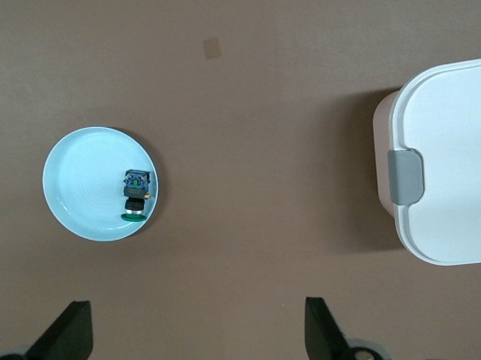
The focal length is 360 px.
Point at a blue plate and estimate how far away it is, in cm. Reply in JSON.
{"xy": [86, 165], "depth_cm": 58.1}
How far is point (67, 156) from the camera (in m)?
0.58
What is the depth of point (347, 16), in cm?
53.1
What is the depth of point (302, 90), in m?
0.55
